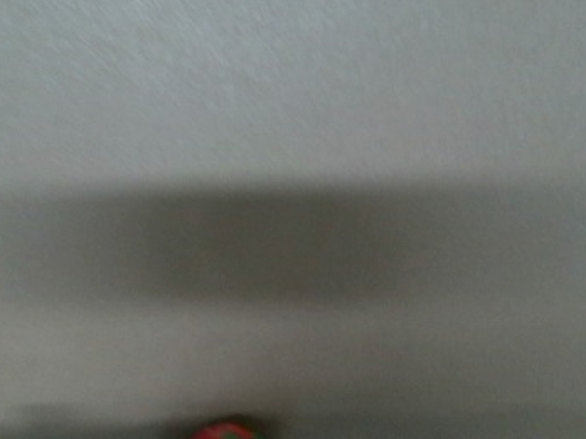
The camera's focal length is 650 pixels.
| the surface at (462, 108) distance from viewpoint (meters) | 0.162 |
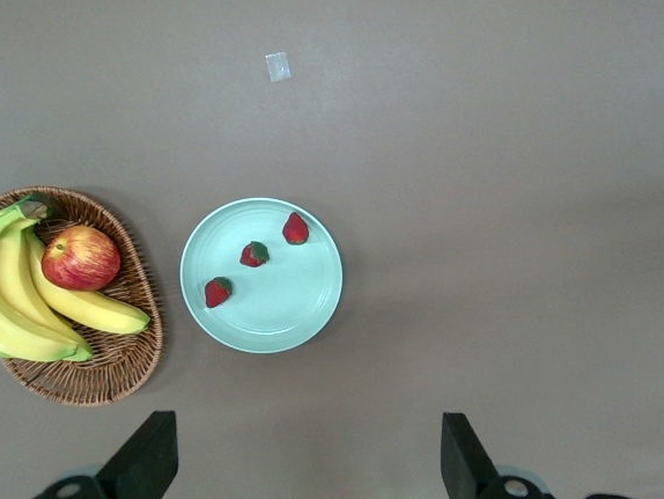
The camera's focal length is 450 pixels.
| the surface at (330, 7) distance from viewpoint (meters) | 0.514 |
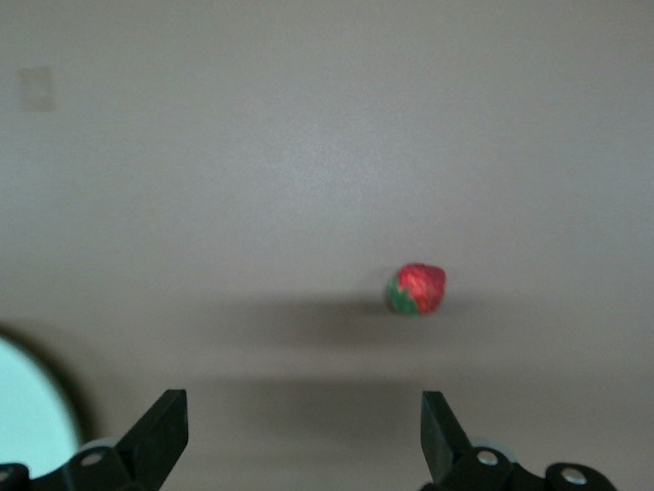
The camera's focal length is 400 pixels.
| the surface at (194, 418) distance from viewpoint (meters) | 0.261 |
